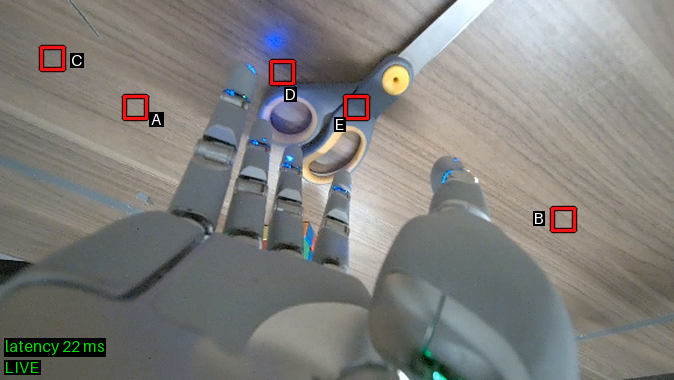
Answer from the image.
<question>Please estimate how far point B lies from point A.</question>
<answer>About 393 mm.</answer>
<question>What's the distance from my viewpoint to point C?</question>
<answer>About 192 mm.</answer>
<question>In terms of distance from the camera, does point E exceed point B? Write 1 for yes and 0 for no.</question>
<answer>0</answer>
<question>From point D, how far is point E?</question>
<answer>About 57 mm.</answer>
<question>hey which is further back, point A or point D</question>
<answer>Point A.</answer>
